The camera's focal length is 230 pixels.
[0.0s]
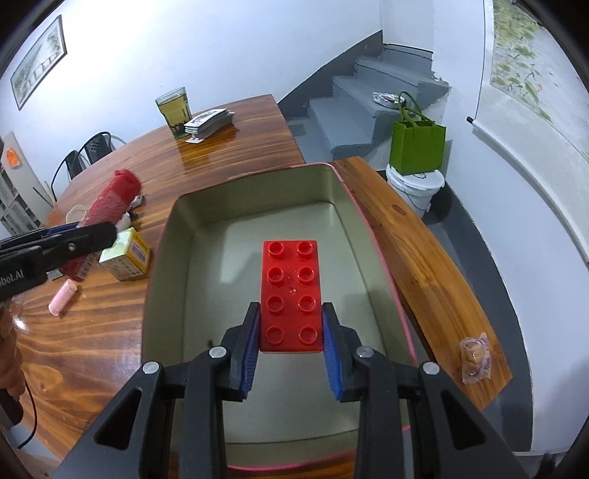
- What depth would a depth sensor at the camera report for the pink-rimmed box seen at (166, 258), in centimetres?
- approx. 19.0 cm
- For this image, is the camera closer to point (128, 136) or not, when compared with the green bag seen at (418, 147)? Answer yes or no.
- no
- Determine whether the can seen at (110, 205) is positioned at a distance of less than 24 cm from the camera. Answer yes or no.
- yes
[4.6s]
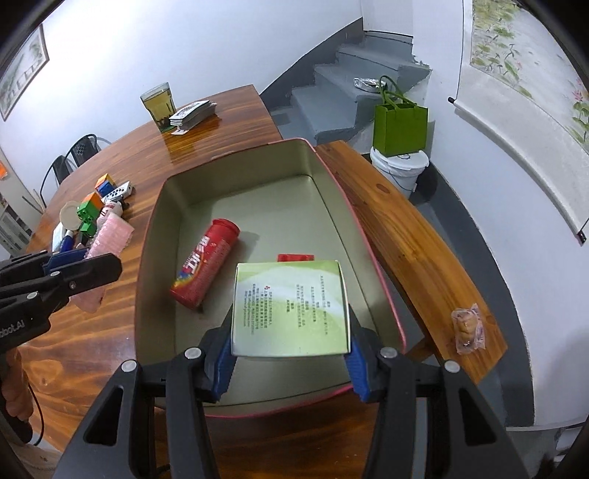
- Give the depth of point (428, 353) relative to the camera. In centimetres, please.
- approx. 45.3 cm
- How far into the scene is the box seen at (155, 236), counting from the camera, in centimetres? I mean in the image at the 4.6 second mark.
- approx. 19.4 cm
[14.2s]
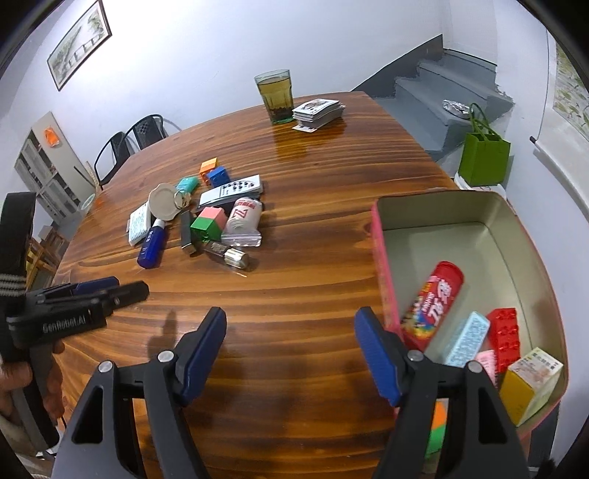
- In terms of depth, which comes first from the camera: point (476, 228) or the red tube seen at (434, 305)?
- the red tube seen at (434, 305)
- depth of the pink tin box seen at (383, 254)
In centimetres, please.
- approx. 16.6 cm
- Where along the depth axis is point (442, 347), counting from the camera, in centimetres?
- approx. 15.8 cm
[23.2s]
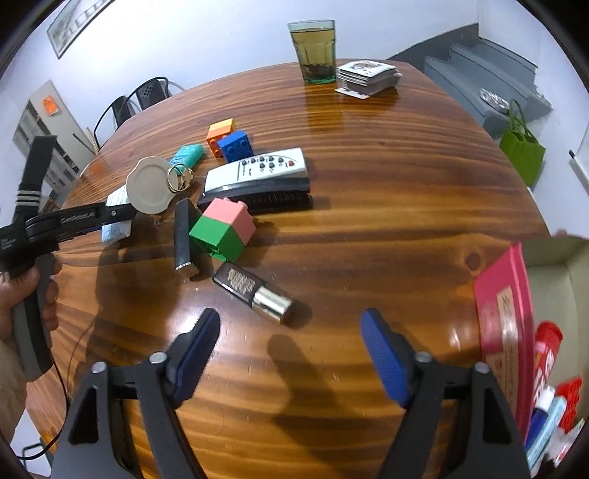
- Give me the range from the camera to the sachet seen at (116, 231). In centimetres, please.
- approx. 20.1 cm
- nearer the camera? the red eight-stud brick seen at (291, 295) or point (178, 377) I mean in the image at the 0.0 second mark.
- point (178, 377)
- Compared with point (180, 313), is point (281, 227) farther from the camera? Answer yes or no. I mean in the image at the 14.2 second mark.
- yes
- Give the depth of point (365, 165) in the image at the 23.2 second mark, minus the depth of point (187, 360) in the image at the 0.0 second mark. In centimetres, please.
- 3.7 cm
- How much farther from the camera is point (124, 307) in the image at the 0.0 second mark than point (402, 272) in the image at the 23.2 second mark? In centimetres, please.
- 6.5 cm
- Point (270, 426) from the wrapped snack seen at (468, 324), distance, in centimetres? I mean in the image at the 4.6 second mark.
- approx. 48.0 cm
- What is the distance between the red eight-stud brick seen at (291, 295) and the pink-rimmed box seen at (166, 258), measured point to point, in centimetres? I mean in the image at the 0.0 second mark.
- approx. 14.1 cm
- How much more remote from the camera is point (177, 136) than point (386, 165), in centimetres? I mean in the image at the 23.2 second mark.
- approx. 12.7 cm
